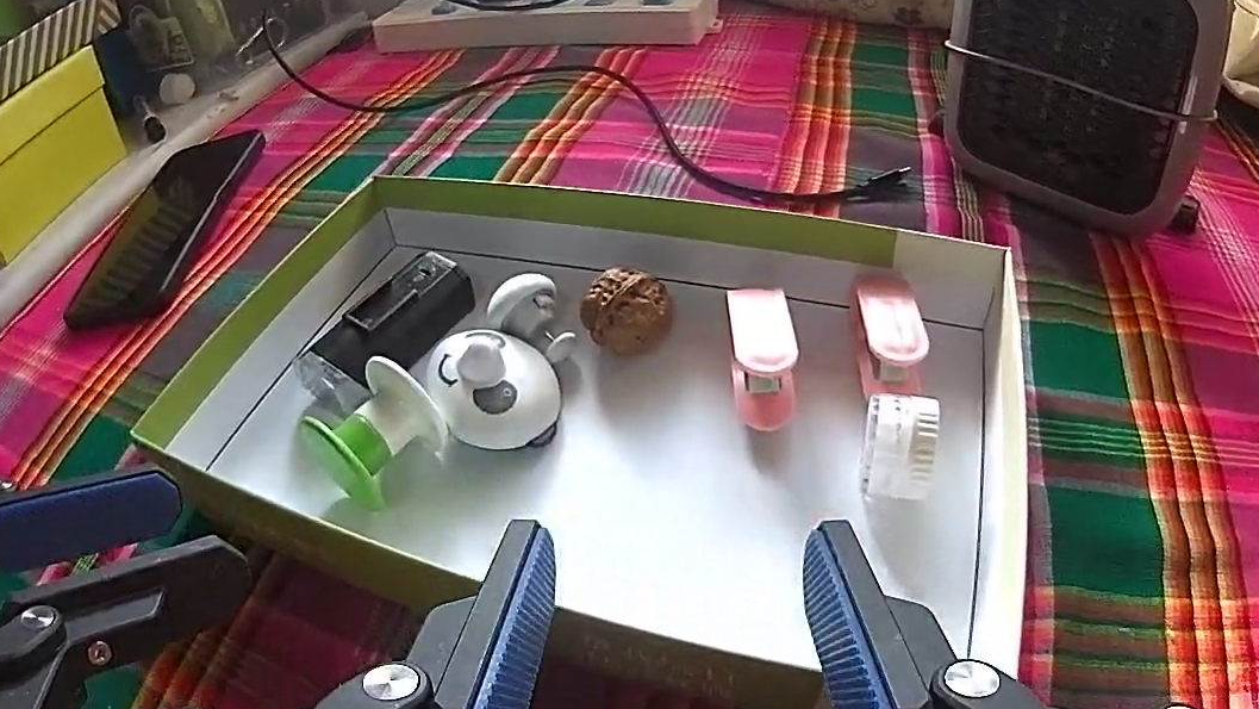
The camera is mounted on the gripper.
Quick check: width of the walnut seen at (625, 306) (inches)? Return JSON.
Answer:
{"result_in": 1.1}
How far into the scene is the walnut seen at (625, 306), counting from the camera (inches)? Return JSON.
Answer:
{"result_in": 8.9}
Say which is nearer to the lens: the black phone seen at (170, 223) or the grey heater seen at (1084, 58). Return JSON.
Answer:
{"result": "grey heater"}
